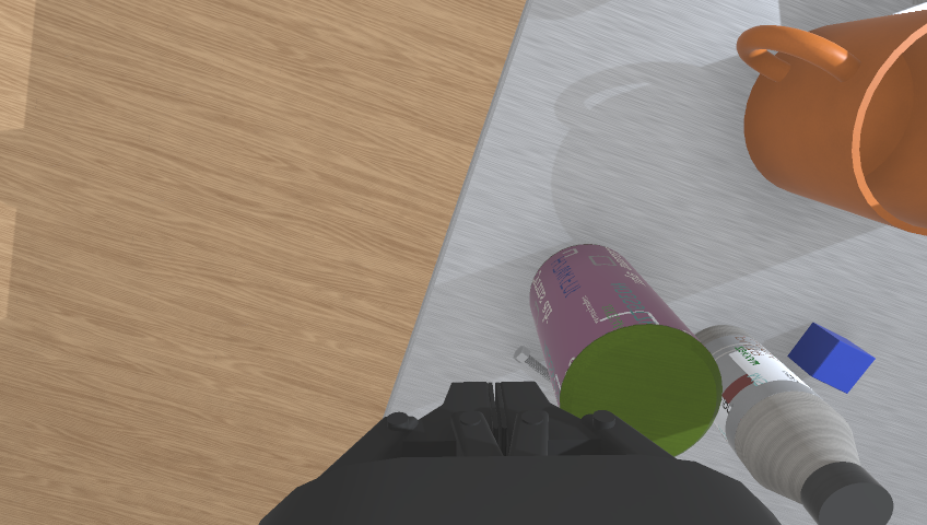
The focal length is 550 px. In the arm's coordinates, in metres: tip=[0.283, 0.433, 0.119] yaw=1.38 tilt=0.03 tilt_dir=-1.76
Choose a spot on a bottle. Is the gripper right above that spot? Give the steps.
Bottle: at (790, 434)
Going straight down, the gripper lands at: (477, 227)
Offset right in the picture ≈ 0.141 m
Offset up in the picture ≈ -0.072 m
Picture right, in the arm's axes = (cos(yaw), sin(yaw)) = (cos(1.38), sin(1.38)) = (0.190, 0.982)
Picture up, in the arm's axes = (-sin(yaw), cos(yaw)) = (-0.982, 0.190)
Move = offset right × picture right + offset up × picture up = 0.141 × (0.190, 0.982) + (-0.072) × (-0.982, 0.190) = (0.097, 0.125) m
Target = tip + move = (0.283, 0.433) + (0.097, 0.125) = (0.380, 0.558) m
Distance to move = √(0.097² + 0.125²) = 0.158 m
Lined up (within 0.02 m)? 0.158 ≥ 0.02, so no
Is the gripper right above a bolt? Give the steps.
Bolt: at (526, 358)
Going straight down, the gripper lands at: (477, 227)
Offset right in the picture ≈ 0.030 m
Offset up in the picture ≈ -0.081 m
Picture right, in the arm's axes = (cos(yaw), sin(yaw)) = (cos(1.38), sin(1.38)) = (0.190, 0.982)
Picture up, in the arm's axes = (-sin(yaw), cos(yaw)) = (-0.982, 0.190)
Move = offset right × picture right + offset up × picture up = 0.030 × (0.190, 0.982) + (-0.081) × (-0.982, 0.190) = (0.085, 0.014) m
Target = tip + move = (0.283, 0.433) + (0.085, 0.014) = (0.368, 0.447) m
Distance to move = √(0.085² + 0.014²) = 0.086 m
Lined up (within 0.02 m)? 0.086 ≥ 0.02, so no
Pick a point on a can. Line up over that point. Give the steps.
Can: at (622, 348)
Going straight down, the gripper lands at: (477, 227)
Offset right in the picture ≈ 0.054 m
Offset up in the picture ≈ -0.017 m
Picture right, in the arm's axes = (cos(yaw), sin(yaw)) = (cos(1.38), sin(1.38)) = (0.190, 0.982)
Picture up, in the arm's axes = (-sin(yaw), cos(yaw)) = (-0.982, 0.190)
Move = offset right × picture right + offset up × picture up = 0.054 × (0.190, 0.982) + (-0.017) × (-0.982, 0.190) = (0.027, 0.050) m
Target = tip + move = (0.283, 0.433) + (0.027, 0.050) = (0.310, 0.483) m
Distance to move = √(0.027² + 0.050²) = 0.057 m
Lined up already (within 0.02 m)? 0.057 ≥ 0.02, so no
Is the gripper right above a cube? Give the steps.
Cube: at (830, 358)
Going straight down, the gripper lands at: (477, 227)
Offset right in the picture ≈ 0.204 m
Offset up in the picture ≈ -0.072 m
Picture right, in the arm's axes = (cos(yaw), sin(yaw)) = (cos(1.38), sin(1.38)) = (0.190, 0.982)
Picture up, in the arm's axes = (-sin(yaw), cos(yaw)) = (-0.982, 0.190)
Move = offset right × picture right + offset up × picture up = 0.204 × (0.190, 0.982) + (-0.072) × (-0.982, 0.190) = (0.109, 0.187) m
Target = tip + move = (0.283, 0.433) + (0.109, 0.187) = (0.392, 0.620) m
Distance to move = √(0.109² + 0.187²) = 0.216 m
Lined up (within 0.02 m)? 0.216 ≥ 0.02, so no
